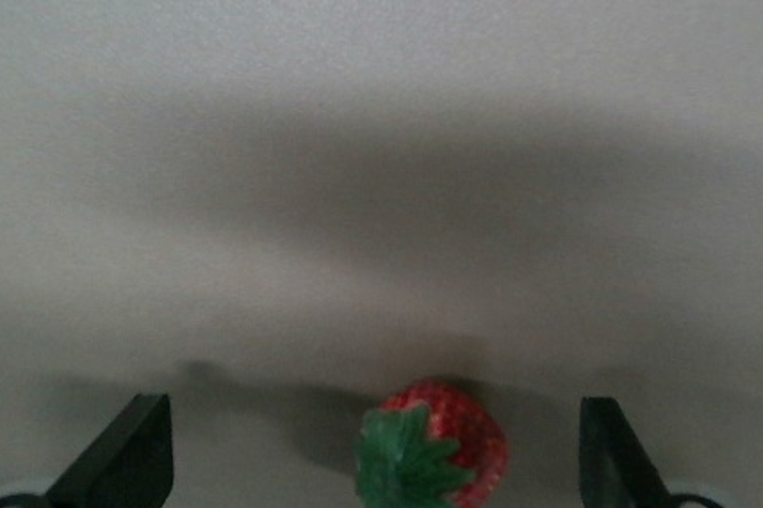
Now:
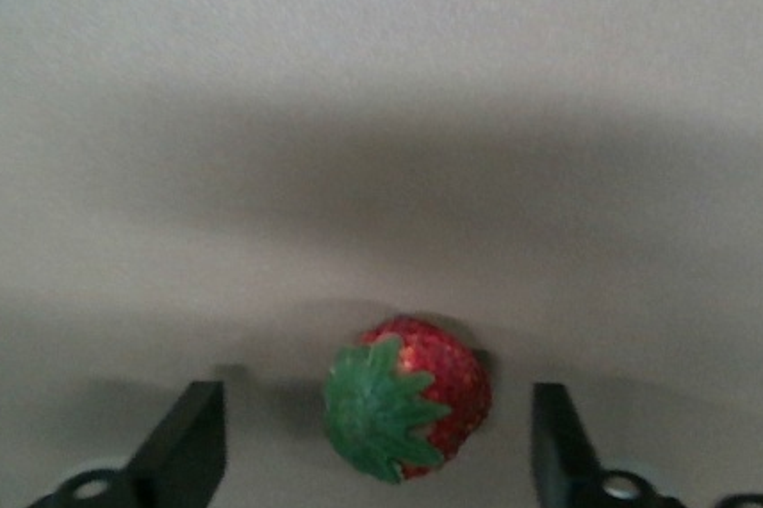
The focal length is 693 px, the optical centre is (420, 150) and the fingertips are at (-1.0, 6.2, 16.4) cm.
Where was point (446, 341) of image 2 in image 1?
[470, 407]
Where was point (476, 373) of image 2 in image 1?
[498, 434]
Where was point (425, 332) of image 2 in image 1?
[451, 398]
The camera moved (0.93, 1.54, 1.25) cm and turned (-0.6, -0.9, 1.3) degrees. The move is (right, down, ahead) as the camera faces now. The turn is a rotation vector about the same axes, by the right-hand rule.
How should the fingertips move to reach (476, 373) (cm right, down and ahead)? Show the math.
In image 1: (498, 434)
Lens distortion: small
Without the rotation = (498, 434) rotated by (0.6, 0.9, -1.3) degrees = (515, 424)
Shift in y = 424 - 373 = 51 px
Pixels from centre = 424 - 150 = 274 px
Depth = (focal length · move down - pixels from centre · move ahead) / shift = (693 · 1.54 - 274 · 1.25) / 51 = (1067.22 - 342.5) / 51 = 724.72 / 51 = 14.2 cm
Right of the camera = (x - centre x) · depth / focal length = (476 - 420) · 14.2 / 693 = 1.1 cm
Down from the camera = (y - centre y) · depth / focal length = (373 - 150) · 14.2 / 693 = 4.6 cm
From the fingertips = (right, down, depth) - fingertips = (1.1, 4.6, 14.2) - (-1.0, 6.2, 16.4) = (2.1, -1.6, -2.2) cm
Between the fingers? maybe
